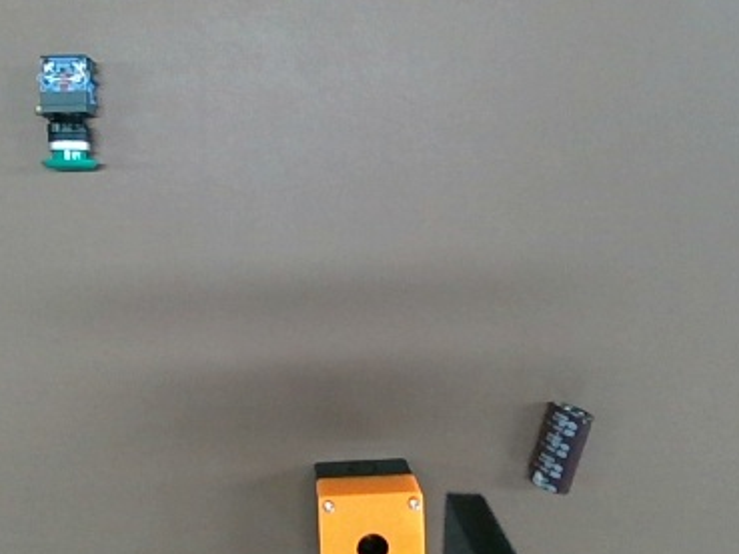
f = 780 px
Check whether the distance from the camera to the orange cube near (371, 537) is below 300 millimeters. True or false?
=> false
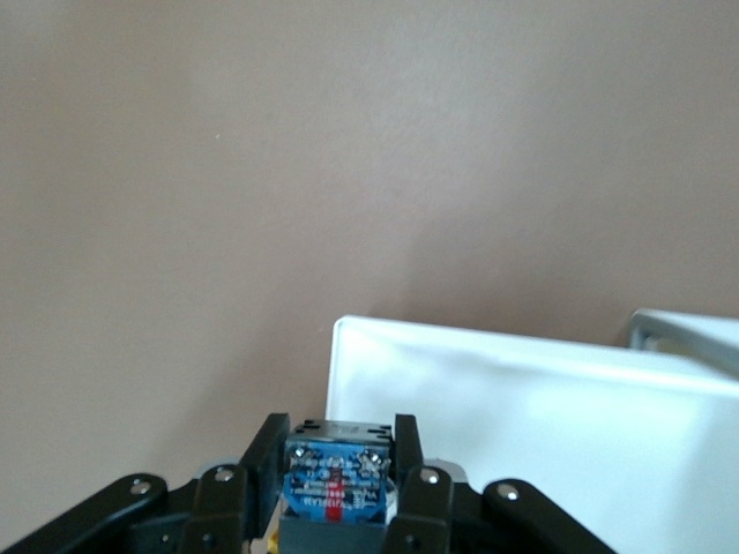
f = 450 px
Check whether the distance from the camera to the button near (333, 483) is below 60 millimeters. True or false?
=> false
